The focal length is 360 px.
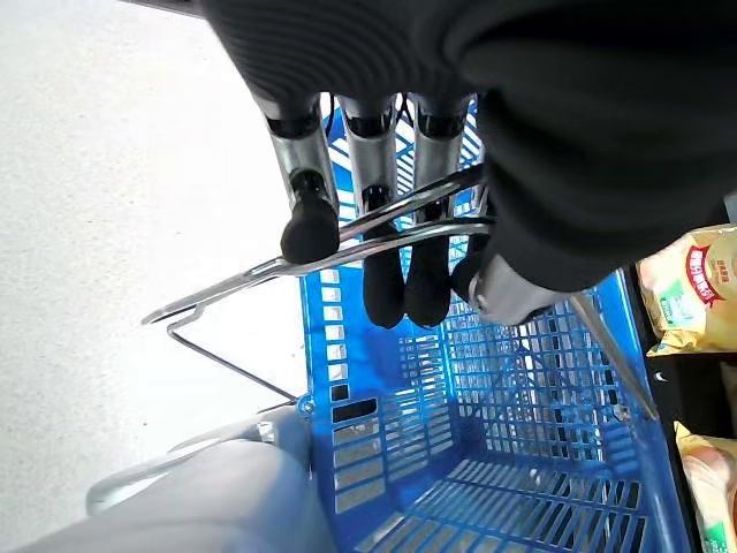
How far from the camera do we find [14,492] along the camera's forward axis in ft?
1.426

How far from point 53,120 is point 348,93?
0.727 m

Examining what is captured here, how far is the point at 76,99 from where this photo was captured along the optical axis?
576mm

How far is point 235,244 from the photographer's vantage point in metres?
0.601

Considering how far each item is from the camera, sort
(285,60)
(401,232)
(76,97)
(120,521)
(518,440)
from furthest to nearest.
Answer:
1. (76,97)
2. (518,440)
3. (120,521)
4. (401,232)
5. (285,60)

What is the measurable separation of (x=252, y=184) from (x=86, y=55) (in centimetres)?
34.3

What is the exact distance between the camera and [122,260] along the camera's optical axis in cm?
53.3

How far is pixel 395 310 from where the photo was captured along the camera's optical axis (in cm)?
14.0

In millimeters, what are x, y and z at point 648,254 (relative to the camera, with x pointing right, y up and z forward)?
(49, 8, 65)

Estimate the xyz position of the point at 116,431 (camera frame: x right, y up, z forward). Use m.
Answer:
(-0.348, -0.180, 0.484)

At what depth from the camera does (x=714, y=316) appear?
23.62 inches

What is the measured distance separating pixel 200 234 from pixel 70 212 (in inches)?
6.82

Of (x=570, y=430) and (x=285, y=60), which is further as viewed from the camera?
(x=570, y=430)

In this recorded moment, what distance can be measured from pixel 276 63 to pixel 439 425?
1.458 feet

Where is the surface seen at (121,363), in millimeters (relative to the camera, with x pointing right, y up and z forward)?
(-353, -92, 500)

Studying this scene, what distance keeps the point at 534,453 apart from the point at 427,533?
0.543ft

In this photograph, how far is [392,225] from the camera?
12.2cm

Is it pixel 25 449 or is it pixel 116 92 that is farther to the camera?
pixel 116 92

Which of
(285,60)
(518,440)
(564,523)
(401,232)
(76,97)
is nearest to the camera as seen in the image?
(285,60)

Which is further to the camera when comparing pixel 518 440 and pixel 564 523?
pixel 518 440

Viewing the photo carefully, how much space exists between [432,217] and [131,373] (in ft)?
1.765

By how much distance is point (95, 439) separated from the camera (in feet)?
1.554

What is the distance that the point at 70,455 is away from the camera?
1.515 ft
